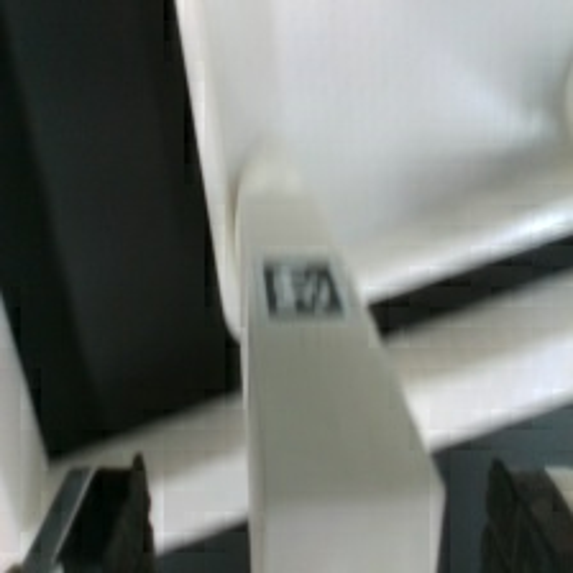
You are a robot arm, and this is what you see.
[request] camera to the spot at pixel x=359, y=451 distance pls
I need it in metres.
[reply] Approx. 0.069 m.
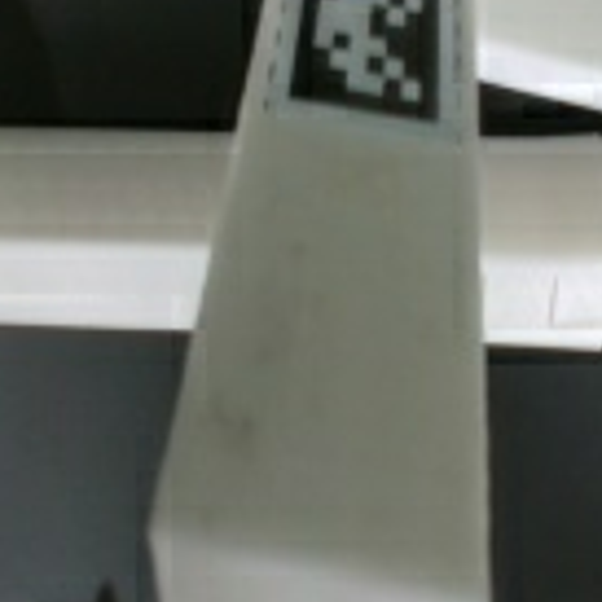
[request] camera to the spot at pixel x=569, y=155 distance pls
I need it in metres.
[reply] Approx. 0.202 m.
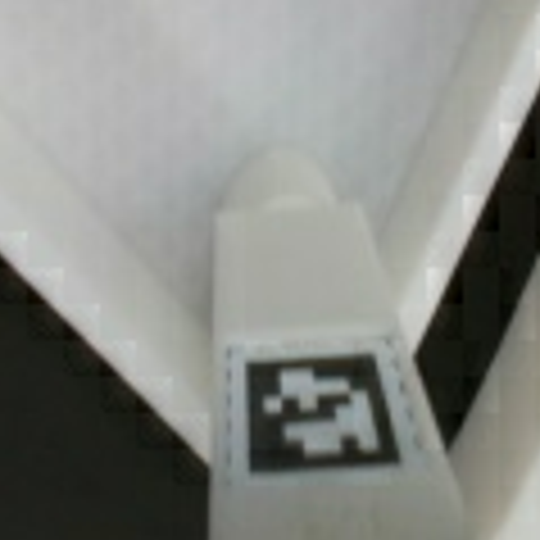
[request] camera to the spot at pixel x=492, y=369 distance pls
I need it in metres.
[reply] Approx. 0.190 m.
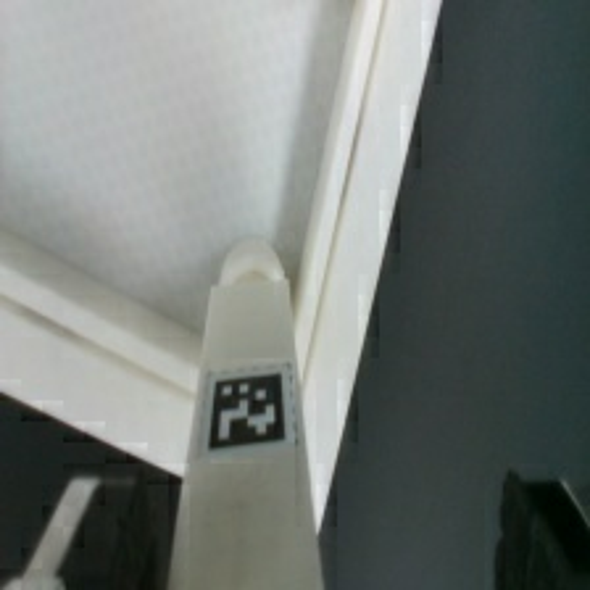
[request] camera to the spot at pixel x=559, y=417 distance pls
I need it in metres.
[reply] Approx. 0.237 m.
